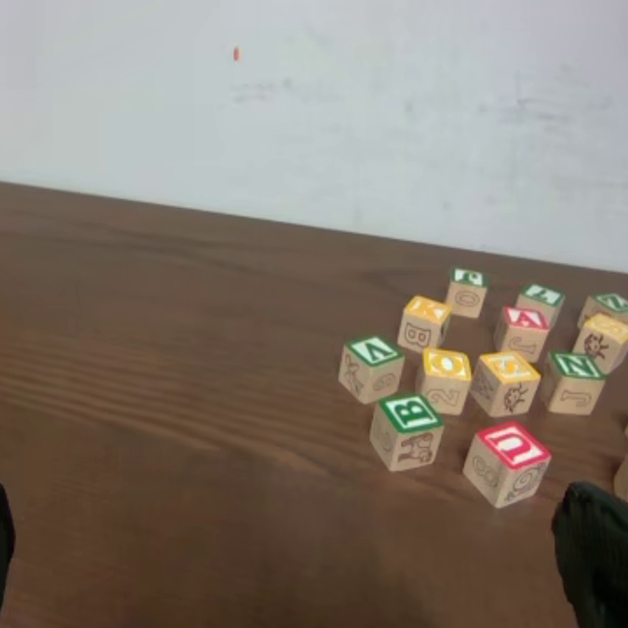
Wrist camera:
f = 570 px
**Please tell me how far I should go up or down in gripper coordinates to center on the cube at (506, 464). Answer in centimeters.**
down 12.8 cm

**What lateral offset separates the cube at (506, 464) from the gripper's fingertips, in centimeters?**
right 11.9 cm

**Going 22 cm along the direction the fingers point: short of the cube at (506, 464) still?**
no

